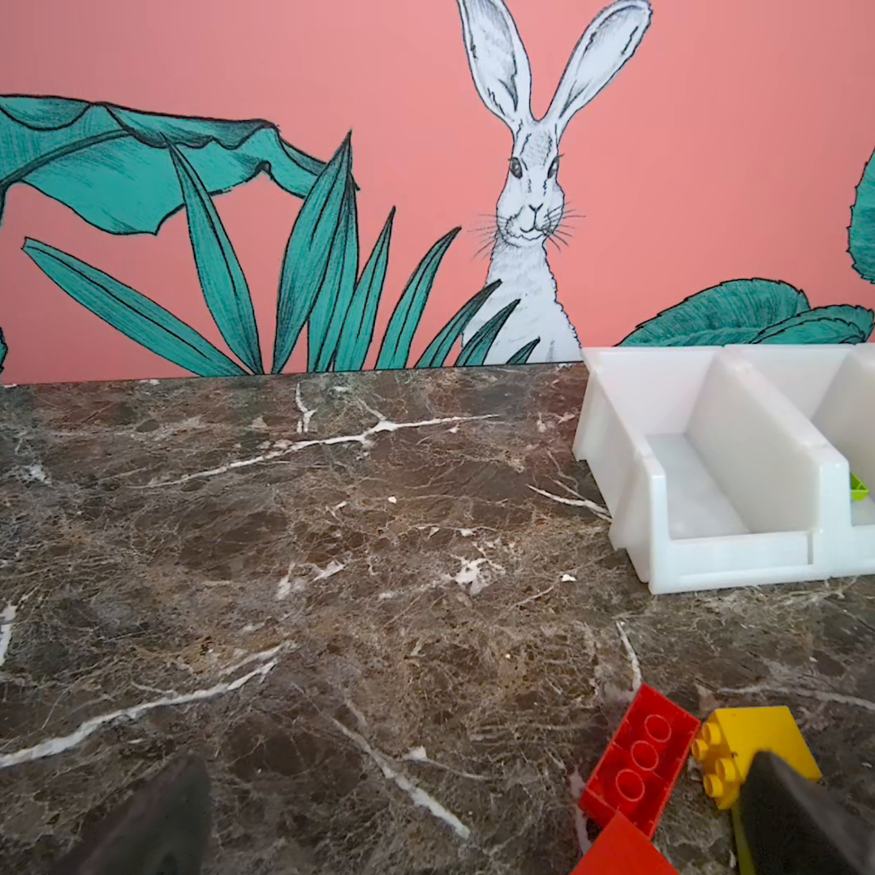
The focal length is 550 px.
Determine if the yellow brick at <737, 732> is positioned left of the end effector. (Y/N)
N
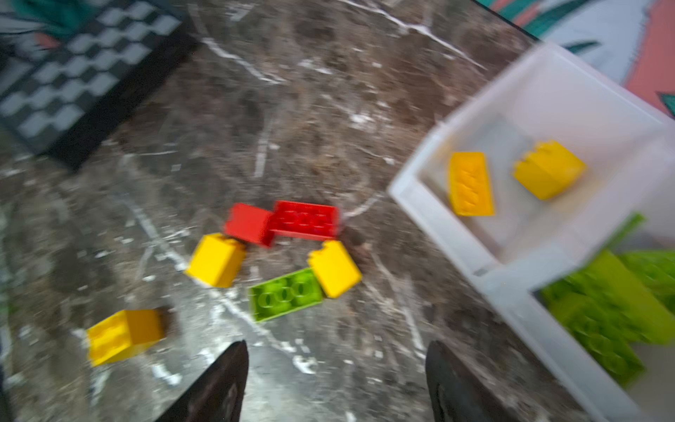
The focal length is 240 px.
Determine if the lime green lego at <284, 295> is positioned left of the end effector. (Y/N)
Y
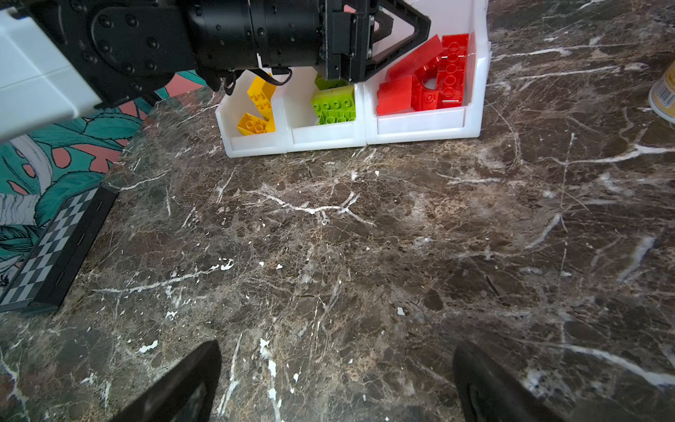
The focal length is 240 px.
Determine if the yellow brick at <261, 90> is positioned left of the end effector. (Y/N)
Y
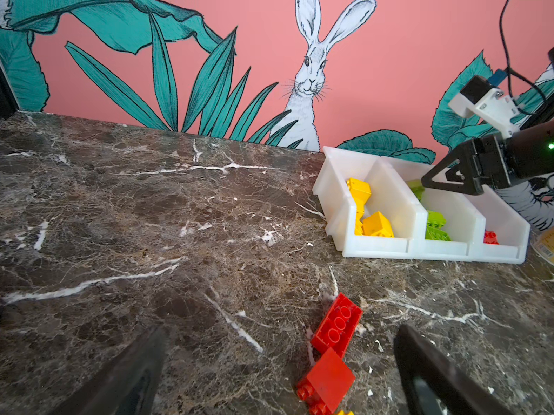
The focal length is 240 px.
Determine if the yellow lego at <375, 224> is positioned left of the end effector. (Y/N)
N
